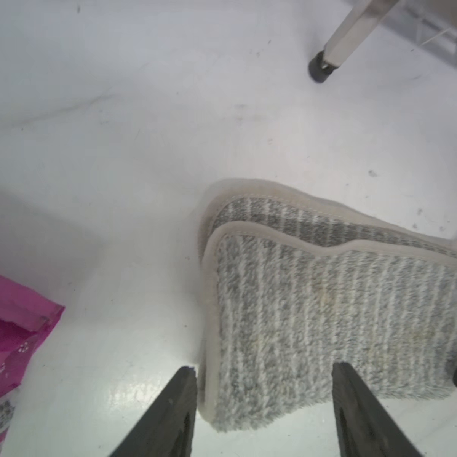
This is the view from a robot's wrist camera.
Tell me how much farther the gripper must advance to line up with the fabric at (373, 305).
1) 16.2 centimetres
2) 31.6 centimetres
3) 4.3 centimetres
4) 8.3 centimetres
4
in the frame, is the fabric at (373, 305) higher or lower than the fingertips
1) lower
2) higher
2
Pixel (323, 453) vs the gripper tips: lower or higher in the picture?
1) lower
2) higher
1
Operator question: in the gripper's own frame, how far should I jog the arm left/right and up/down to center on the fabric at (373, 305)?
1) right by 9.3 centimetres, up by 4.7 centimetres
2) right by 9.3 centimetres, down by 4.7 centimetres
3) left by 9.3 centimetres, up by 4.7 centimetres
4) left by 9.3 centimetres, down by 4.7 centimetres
2
